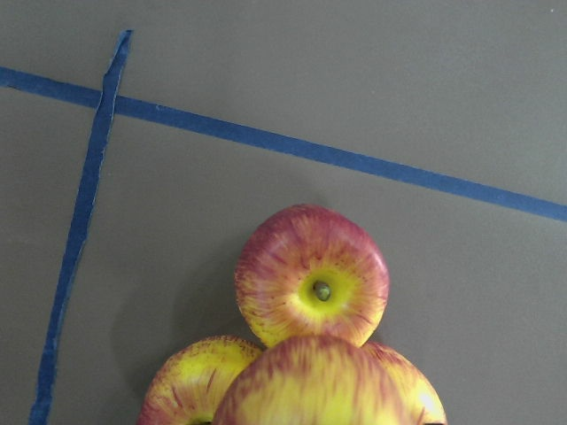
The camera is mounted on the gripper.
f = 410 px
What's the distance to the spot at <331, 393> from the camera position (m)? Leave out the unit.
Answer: 0.120
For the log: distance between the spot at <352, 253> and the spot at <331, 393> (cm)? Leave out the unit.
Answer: 6.4
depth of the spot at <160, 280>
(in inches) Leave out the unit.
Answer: 8.6
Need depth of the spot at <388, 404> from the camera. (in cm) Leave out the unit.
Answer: 12.3
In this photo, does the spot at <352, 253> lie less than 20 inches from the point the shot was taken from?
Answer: yes
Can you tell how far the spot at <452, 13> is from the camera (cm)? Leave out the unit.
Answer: 23.5
